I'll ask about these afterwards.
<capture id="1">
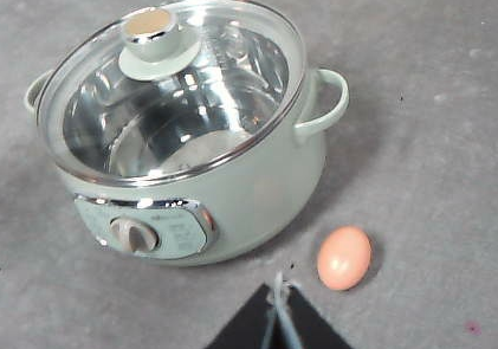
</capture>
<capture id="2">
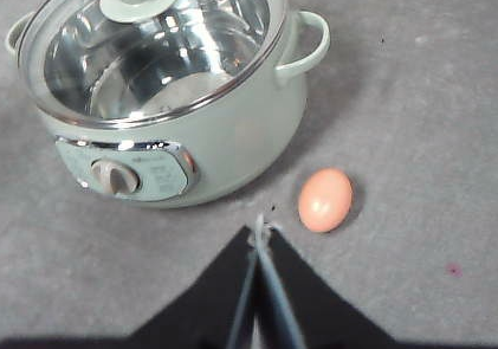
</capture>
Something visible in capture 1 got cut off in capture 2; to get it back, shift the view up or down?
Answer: up
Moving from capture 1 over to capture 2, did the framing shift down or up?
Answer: down
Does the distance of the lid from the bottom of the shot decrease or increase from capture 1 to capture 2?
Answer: increase
